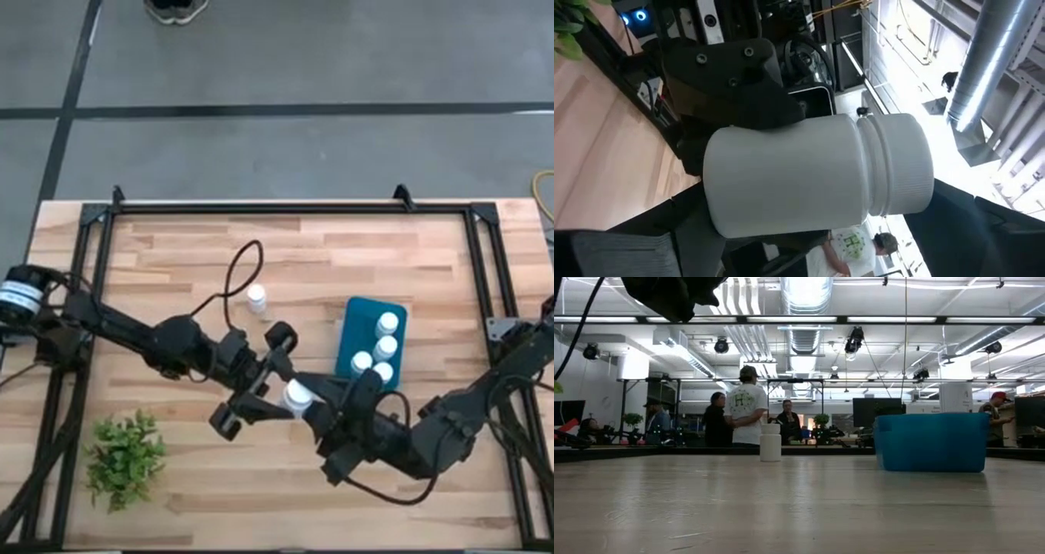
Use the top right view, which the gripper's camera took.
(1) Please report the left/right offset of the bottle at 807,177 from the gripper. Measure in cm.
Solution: About 0.8 cm to the left, I think.
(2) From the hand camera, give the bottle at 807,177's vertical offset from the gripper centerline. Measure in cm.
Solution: Target offset 2.0 cm up.
